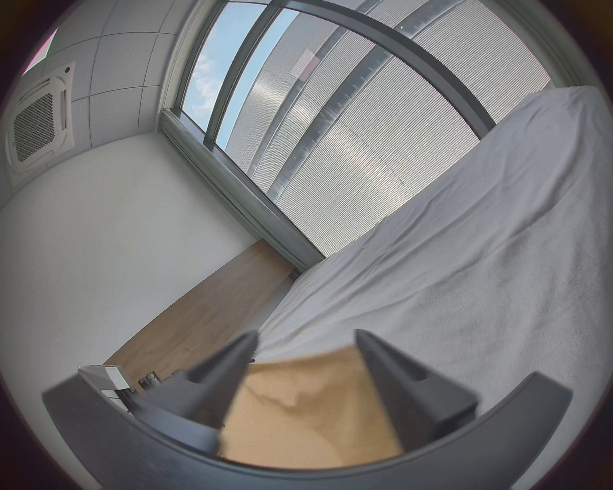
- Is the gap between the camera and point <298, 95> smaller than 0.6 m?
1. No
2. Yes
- 1.
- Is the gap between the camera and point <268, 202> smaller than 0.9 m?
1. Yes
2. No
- 2.
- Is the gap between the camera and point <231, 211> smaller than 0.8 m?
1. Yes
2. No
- 2.
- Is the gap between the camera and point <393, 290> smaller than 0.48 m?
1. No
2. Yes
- 2.
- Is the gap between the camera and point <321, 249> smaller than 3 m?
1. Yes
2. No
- 1.
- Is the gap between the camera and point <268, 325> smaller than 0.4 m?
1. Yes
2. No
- 2.
